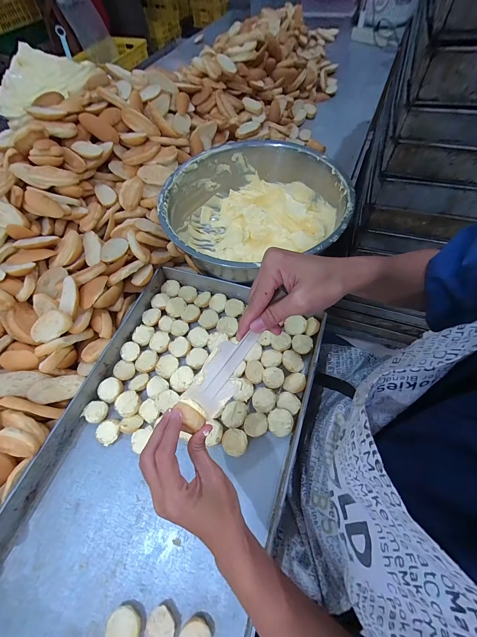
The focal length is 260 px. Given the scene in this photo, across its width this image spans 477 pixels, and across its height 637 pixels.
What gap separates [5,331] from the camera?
1.483 ft

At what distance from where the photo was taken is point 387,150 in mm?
477

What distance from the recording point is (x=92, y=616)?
1.111ft

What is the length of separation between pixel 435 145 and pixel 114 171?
24.97 inches

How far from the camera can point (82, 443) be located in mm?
440

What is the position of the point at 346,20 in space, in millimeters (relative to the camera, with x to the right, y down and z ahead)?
(659, -1815, 1575)

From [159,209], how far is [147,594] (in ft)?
2.00

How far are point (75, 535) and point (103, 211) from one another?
586 mm

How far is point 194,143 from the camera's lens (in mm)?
668

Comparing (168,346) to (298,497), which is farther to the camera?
(168,346)

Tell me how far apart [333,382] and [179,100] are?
0.77 m

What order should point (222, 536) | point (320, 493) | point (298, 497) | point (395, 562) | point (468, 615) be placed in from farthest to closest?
point (298, 497) → point (320, 493) → point (222, 536) → point (395, 562) → point (468, 615)

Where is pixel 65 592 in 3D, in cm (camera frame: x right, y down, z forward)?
(-23.5, 37.2, 35.1)

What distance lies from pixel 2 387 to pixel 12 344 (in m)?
0.08

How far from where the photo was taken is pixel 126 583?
0.35 metres

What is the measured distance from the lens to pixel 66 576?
360 millimetres

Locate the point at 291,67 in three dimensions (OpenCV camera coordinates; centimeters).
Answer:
(18.4, -86.9, 89.5)

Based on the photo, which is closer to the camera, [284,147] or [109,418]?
[109,418]

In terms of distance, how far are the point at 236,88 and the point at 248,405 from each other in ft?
2.96

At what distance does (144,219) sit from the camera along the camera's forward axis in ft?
1.91

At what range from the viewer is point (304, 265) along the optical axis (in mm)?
241

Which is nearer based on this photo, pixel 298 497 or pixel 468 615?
pixel 468 615

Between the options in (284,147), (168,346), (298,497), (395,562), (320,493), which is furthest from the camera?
(284,147)
